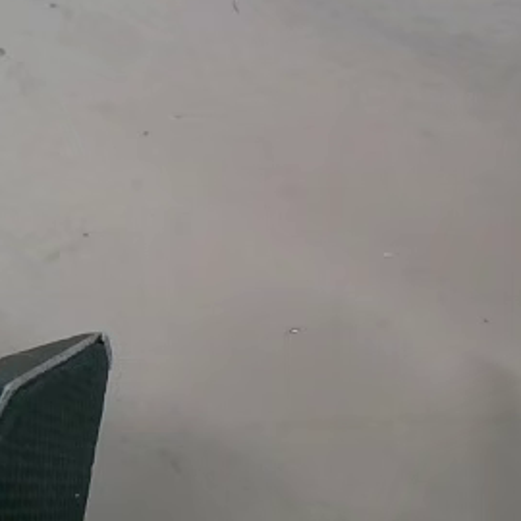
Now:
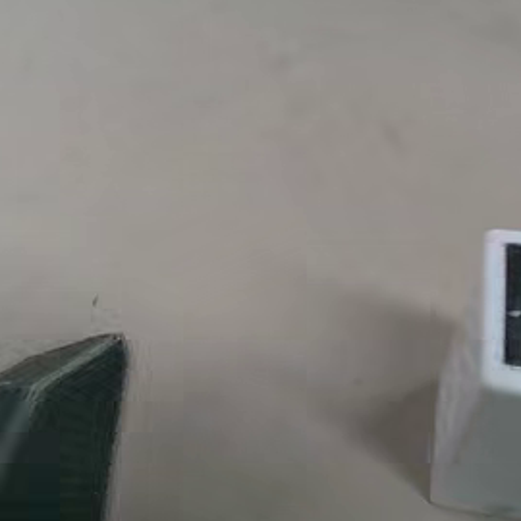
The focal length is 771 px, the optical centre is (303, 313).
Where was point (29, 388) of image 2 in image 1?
on the gripper
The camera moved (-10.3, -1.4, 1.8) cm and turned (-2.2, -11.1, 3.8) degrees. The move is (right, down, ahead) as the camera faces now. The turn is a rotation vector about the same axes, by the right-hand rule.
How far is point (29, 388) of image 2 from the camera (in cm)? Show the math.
Same point in image 1: it moves with the camera, so can't triangulate
Depth by eye ≈ 7.5 cm
